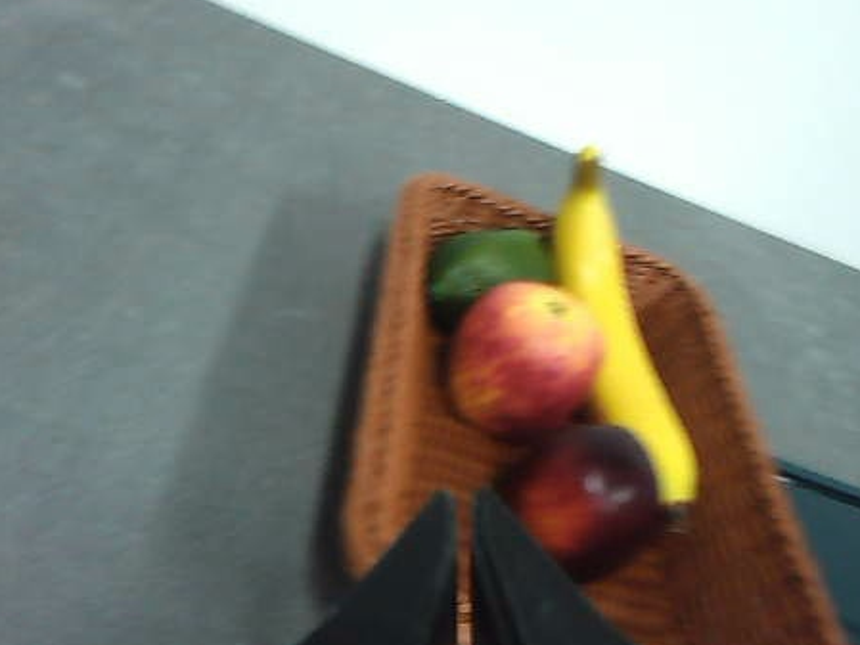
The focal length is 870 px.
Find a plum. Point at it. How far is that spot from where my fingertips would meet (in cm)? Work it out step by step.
Where the fingertips would meet: at (471, 516), depth ≈ 12.3 cm
Plum: at (588, 500), depth ≈ 33.1 cm
Ahead = object depth − fingertip depth = 33.1 − 12.3 = 20.8 cm
Right of the fingertips ≈ 4.6 cm
Down from the fingertips ≈ 4.4 cm
Straight-line distance = √(ahead² + right² + down²) = √(20.8² + 4.6² + 4.4²) = 21.8 cm
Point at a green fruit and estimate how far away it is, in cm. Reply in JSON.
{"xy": [487, 270], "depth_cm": 43.8}
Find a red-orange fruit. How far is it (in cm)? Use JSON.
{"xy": [525, 353], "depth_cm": 37.9}
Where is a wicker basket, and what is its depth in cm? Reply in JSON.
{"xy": [395, 423], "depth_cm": 31.6}
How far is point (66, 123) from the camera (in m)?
0.49
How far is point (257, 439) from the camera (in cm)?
36.7
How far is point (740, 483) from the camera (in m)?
0.40
